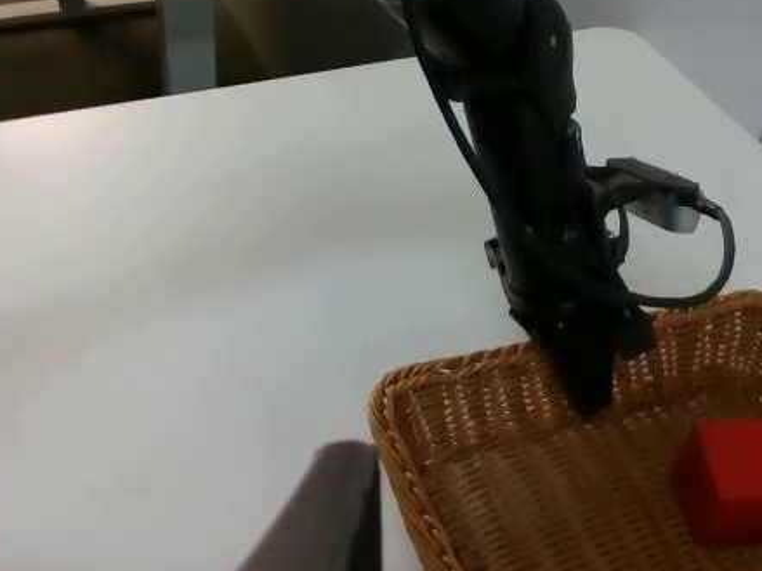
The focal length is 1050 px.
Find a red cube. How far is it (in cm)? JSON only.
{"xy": [735, 474], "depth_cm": 56.9}
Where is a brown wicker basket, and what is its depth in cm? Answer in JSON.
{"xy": [538, 507], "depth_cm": 60.4}
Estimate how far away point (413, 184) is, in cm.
83.5
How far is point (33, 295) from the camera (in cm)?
70.2
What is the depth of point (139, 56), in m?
2.280
